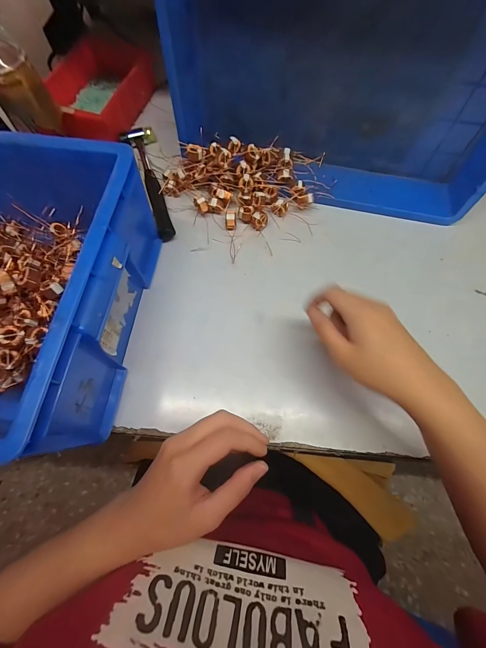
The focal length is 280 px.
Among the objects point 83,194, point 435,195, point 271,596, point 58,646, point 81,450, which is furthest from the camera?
point 81,450

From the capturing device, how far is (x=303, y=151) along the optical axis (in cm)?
43.3

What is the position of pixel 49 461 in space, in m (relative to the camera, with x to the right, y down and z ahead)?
(-0.647, 0.462, 0.923)

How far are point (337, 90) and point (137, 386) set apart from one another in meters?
0.480

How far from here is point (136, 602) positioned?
0.604 feet

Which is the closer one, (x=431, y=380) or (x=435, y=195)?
(x=431, y=380)

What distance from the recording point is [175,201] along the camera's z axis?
1.484 feet

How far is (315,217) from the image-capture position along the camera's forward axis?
1.509ft

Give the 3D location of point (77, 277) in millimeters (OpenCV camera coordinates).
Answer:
(-137, -38, 228)

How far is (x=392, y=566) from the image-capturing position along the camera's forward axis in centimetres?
86.8

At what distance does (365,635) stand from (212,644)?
0.326 ft

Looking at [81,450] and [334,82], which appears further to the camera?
[81,450]

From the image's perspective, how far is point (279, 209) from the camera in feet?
1.392

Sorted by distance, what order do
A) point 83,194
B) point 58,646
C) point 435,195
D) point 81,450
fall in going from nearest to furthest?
point 58,646
point 83,194
point 435,195
point 81,450

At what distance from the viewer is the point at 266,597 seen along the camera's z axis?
202mm

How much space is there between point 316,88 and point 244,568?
1.831ft

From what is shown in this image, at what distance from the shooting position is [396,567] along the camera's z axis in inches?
33.99

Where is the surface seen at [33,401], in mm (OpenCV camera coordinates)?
(-148, 55, 195)

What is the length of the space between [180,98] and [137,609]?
515mm

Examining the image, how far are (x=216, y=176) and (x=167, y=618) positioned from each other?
0.483 metres

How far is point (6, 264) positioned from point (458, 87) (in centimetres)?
59.3

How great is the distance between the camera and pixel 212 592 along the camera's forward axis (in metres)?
0.199
